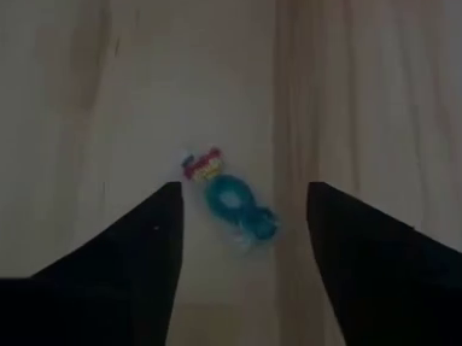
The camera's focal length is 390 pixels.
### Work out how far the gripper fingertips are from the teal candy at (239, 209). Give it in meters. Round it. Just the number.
0.11

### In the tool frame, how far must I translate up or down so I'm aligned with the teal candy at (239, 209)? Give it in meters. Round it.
down by 0.06

